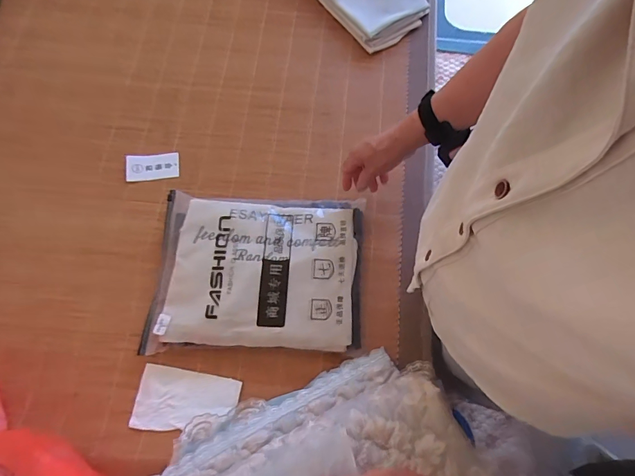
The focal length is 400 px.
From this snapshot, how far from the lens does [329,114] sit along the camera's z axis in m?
0.805

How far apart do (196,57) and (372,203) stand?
1.694 ft

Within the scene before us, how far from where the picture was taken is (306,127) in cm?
79.1

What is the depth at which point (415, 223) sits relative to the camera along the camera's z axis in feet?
2.273

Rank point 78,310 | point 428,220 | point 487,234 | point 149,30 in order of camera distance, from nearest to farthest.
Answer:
point 487,234 → point 428,220 → point 78,310 → point 149,30

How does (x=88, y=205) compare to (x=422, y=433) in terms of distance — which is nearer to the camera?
(x=422, y=433)

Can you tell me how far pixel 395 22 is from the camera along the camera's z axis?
85.1cm

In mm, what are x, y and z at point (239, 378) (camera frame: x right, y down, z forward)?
(-118, 218, 625)

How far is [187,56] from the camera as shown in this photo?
0.875 meters

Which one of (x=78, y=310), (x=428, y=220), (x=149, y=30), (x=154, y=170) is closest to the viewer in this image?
(x=428, y=220)

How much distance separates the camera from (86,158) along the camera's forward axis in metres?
0.784

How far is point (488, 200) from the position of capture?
24.1cm

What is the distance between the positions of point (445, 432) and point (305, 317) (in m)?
0.252

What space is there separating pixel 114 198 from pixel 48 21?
1.638 feet

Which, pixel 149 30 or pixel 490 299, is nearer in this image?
pixel 490 299

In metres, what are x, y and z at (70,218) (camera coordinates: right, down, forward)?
(-0.428, -0.034, 0.736)

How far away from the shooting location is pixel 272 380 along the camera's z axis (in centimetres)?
62.1

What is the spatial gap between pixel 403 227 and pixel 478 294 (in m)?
0.425

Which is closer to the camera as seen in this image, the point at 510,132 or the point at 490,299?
the point at 510,132

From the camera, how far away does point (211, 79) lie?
0.852 metres

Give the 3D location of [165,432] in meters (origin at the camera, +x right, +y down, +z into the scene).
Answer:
(-0.221, 0.288, 0.607)

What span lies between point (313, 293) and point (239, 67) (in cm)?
53.6

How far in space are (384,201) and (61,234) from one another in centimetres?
56.1
